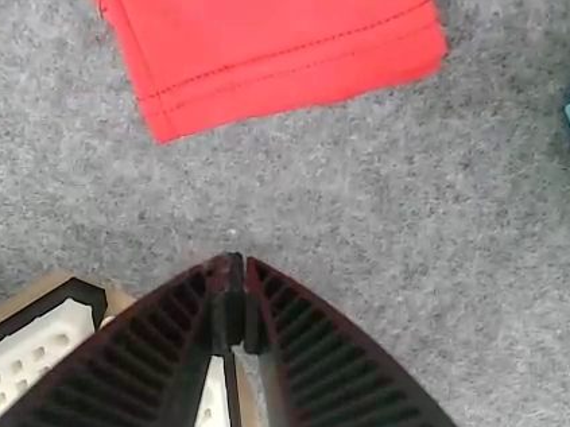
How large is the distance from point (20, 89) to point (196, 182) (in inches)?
2.60

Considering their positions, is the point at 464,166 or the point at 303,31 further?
the point at 464,166

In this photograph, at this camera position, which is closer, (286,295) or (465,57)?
(286,295)

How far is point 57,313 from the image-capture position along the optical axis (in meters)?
0.23

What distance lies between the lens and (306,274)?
0.23m

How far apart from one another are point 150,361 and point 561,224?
0.590 feet

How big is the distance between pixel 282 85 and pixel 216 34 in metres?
0.03

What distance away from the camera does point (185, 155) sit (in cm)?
21.2

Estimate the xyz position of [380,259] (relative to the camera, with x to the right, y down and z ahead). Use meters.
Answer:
(0.036, 0.017, 0.233)

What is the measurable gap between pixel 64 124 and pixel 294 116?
0.259ft

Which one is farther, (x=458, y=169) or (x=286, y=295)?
(x=458, y=169)

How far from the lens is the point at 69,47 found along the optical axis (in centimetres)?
19.5

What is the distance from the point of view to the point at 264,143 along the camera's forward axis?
0.693ft

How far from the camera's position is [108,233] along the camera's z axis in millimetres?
226

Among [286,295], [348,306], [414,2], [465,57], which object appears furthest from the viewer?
[348,306]

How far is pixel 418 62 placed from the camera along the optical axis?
183 millimetres

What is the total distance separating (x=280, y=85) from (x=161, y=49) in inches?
1.50

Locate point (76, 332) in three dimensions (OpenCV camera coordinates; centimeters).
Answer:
(-7.7, 4.3, 22.7)

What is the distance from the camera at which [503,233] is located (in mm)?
229

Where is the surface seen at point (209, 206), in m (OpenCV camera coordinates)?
(-0.028, -0.002, 0.221)

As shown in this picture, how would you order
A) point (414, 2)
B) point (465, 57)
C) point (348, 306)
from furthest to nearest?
point (348, 306)
point (465, 57)
point (414, 2)

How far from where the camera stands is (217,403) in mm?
253

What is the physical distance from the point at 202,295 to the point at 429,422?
0.165ft
